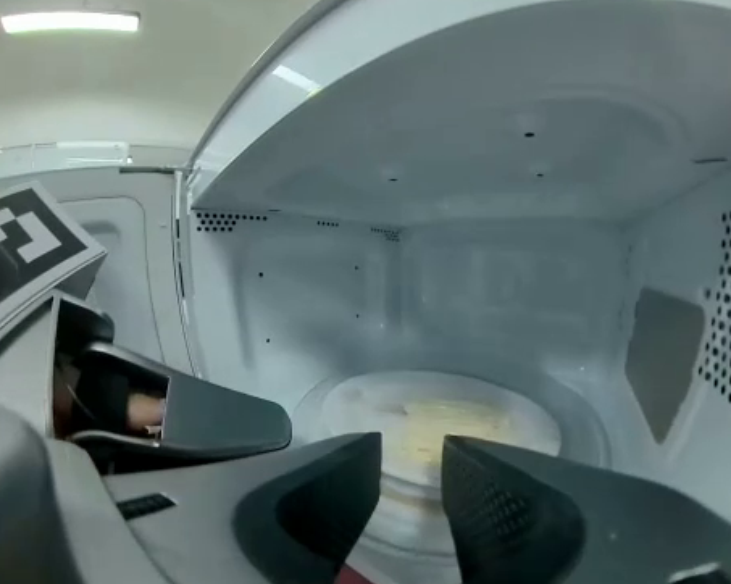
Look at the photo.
further back: pixel x=238, y=223 or pixel x=520, y=354: Pixel x=520, y=354
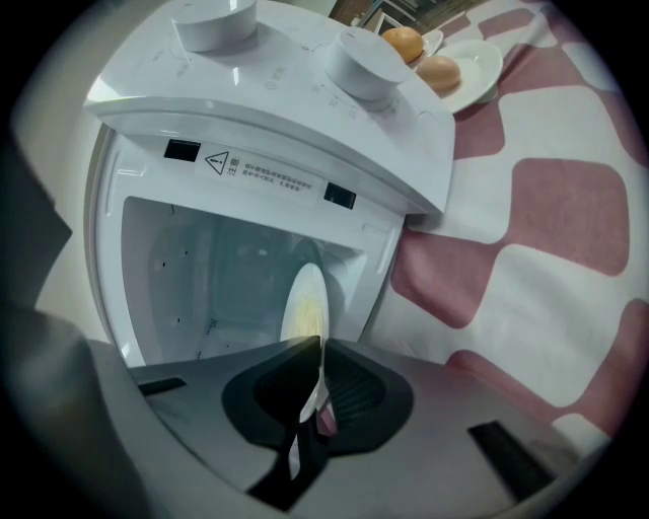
further back: pixel x=264, y=121 or pixel x=335, y=298: Pixel x=335, y=298
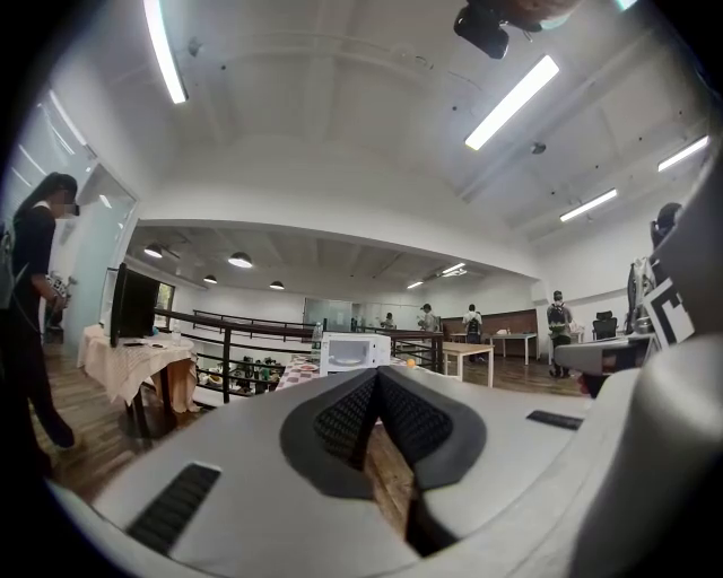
further back: pixel x=312, y=169 or pixel x=443, y=294: Pixel x=443, y=294
